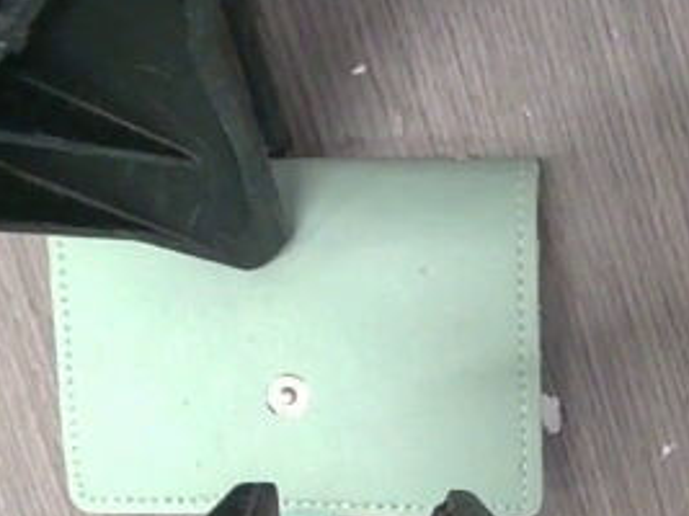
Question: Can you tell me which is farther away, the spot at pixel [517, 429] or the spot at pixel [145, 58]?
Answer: The spot at pixel [517, 429].

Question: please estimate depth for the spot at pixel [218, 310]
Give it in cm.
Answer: Around 23.8 cm.

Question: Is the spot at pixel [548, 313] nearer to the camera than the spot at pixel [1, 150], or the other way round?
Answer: The spot at pixel [1, 150].

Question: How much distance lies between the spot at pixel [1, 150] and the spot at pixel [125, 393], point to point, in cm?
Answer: Around 7.0 cm.

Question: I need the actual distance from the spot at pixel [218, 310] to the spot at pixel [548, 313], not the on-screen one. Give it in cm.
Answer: Around 7.0 cm.

